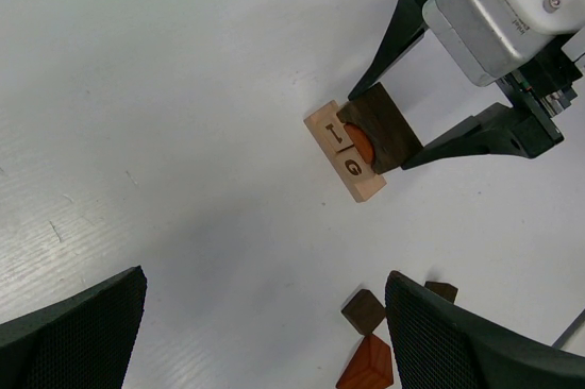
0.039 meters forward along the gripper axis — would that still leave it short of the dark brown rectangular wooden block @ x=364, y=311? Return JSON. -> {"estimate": true}
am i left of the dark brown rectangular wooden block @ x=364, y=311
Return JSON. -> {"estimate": true}
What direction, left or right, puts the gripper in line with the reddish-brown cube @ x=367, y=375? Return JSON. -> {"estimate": "right"}
